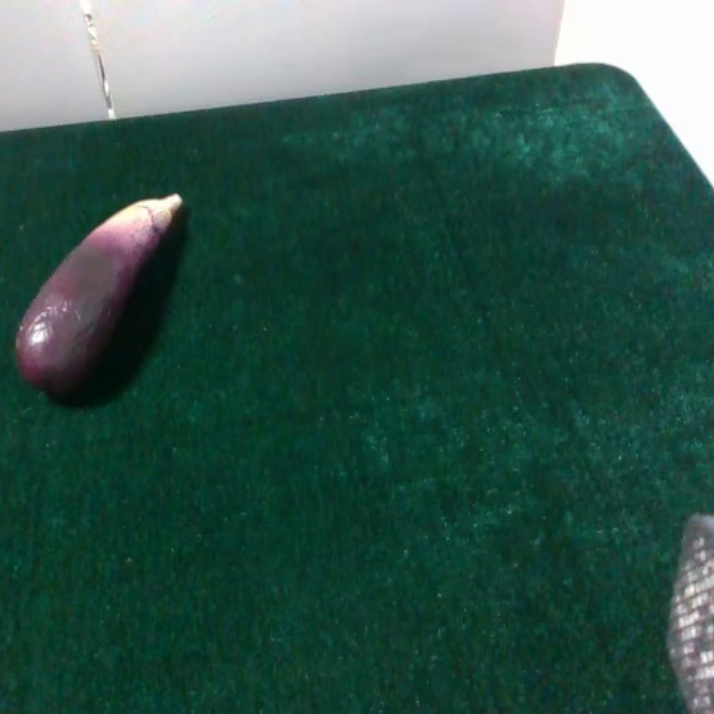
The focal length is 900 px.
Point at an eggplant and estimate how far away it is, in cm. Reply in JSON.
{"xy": [70, 320], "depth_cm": 47.3}
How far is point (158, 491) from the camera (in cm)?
44.9
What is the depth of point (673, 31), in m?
0.649
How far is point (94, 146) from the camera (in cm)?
64.0
